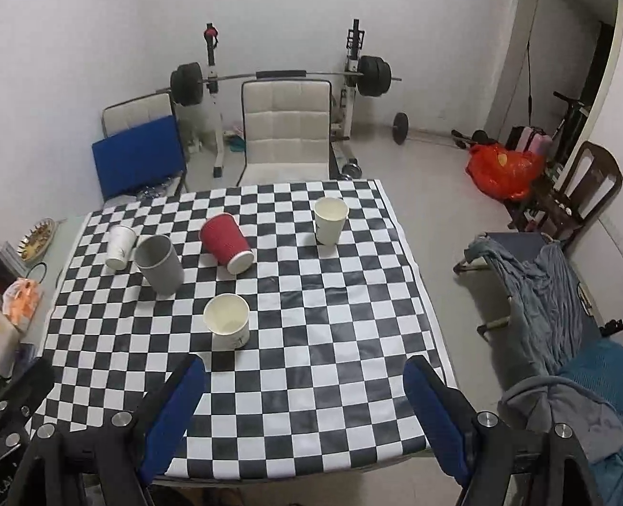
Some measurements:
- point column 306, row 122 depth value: 1.300 meters
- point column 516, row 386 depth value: 0.975 meters
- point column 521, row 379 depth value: 1.001 meters
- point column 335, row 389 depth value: 0.467 meters
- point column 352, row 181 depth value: 0.844 meters
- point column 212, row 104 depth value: 2.156 meters
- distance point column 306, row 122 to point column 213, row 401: 1.235 meters
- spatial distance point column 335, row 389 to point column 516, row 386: 1.068 meters
